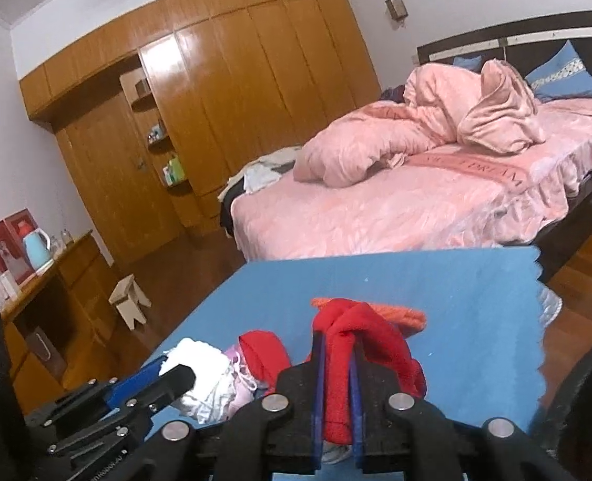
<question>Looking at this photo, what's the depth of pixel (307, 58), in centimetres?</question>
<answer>304.0</answer>
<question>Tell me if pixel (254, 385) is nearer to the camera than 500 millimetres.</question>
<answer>yep</answer>
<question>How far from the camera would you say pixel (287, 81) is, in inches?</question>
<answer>120.1</answer>
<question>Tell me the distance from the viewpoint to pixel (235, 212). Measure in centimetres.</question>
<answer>155.2</answer>
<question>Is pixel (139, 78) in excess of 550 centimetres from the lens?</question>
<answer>nope</answer>
